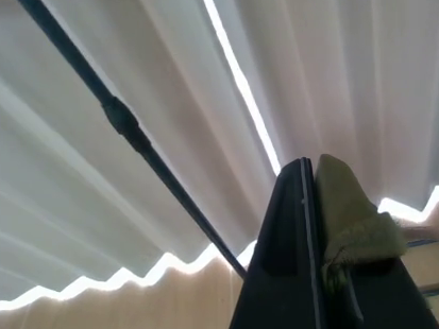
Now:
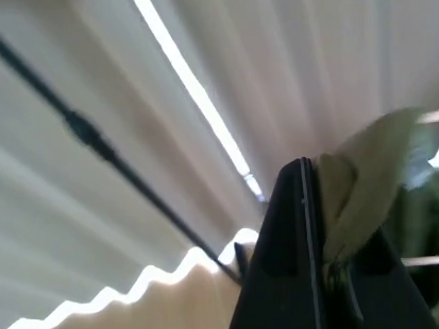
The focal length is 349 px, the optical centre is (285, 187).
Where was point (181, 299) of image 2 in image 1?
[196, 290]
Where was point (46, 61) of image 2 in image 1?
[95, 38]
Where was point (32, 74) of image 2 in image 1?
[76, 53]
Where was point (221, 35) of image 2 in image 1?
[278, 32]
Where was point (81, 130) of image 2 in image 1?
[121, 117]
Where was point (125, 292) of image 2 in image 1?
[142, 275]
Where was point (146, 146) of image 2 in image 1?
[183, 137]
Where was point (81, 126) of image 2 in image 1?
[121, 113]
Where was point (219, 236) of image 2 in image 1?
[243, 235]
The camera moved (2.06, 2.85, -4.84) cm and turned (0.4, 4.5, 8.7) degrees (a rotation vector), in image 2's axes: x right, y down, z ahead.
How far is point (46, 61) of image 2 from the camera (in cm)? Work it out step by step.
In image 1: (95, 38)
Lens distortion: small
Without the rotation = (95, 38) rotated by (-0.4, -4.5, -8.7) degrees = (37, 67)
Parallax in x = 37 - 46 = -9 px, too small to triangulate
Estimated depth ≈ 58.5 cm
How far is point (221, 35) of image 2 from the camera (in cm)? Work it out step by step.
In image 1: (278, 32)
Lens distortion: small
Without the rotation = (278, 32) rotated by (-0.4, -4.5, -8.7) degrees = (227, 39)
Parallax in x = 227 - 221 = 6 px, too small to triangulate
Estimated depth ≈ 68.2 cm
